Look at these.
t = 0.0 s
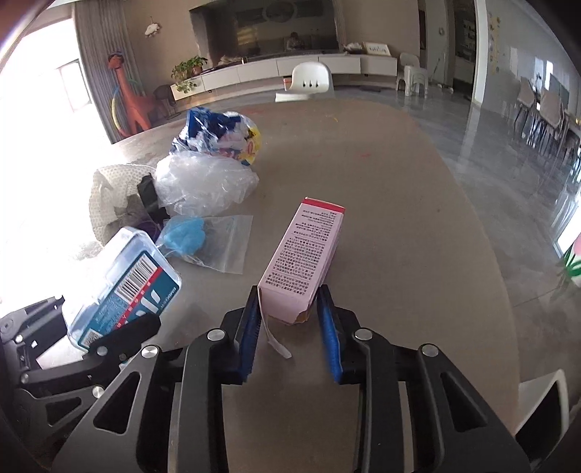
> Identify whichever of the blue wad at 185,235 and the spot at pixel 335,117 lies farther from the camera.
The spot at pixel 335,117.
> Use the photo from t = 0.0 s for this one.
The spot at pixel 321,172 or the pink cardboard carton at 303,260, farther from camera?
The spot at pixel 321,172.
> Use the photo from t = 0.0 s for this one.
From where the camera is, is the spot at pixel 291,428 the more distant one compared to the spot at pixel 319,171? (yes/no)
No.
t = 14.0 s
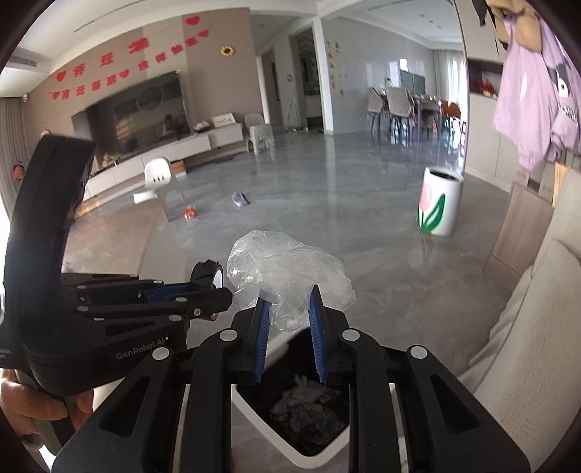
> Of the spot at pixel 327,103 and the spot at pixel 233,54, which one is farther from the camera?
The spot at pixel 327,103.
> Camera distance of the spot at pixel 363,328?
0.630m.
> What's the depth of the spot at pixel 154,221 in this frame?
0.499m.
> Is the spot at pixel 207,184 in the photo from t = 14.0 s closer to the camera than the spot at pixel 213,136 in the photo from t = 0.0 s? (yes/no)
No.
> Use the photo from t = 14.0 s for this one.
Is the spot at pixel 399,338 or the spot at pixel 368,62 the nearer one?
The spot at pixel 399,338.
